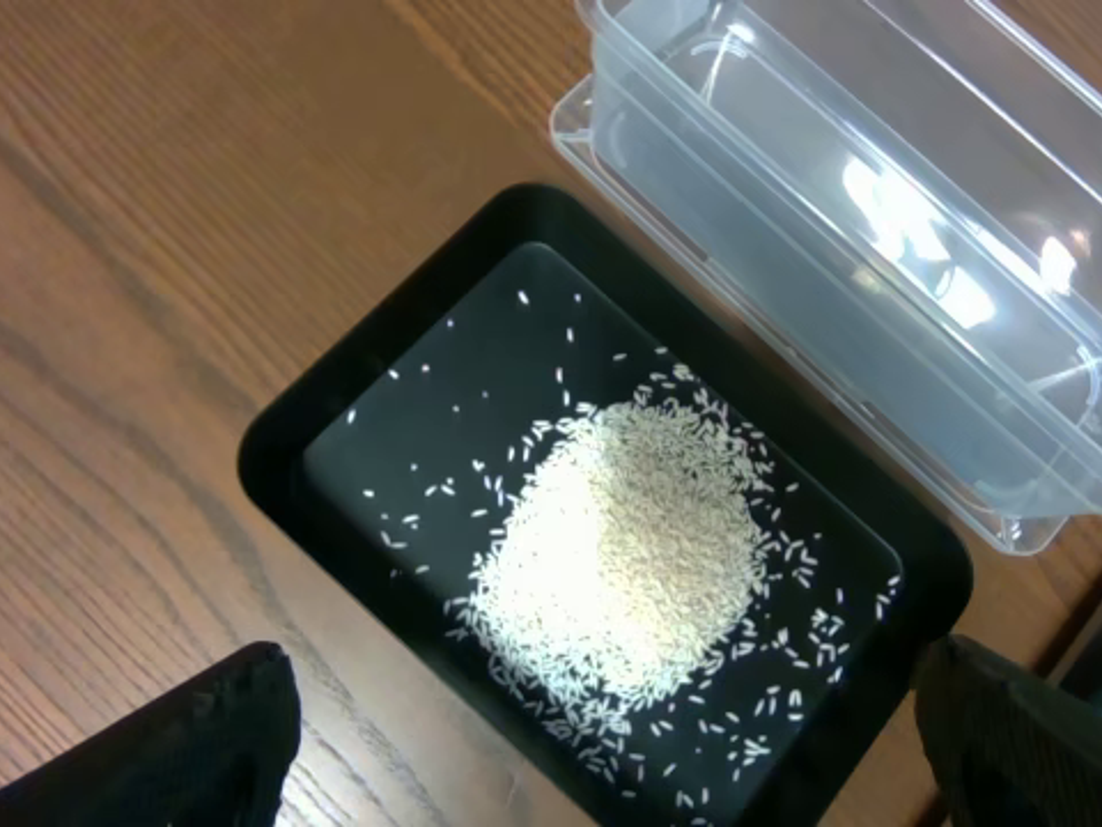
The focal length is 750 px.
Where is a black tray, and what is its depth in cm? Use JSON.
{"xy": [441, 416], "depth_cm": 34.4}
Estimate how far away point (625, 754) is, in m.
0.321
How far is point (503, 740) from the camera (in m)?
0.317
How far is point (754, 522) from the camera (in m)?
0.351
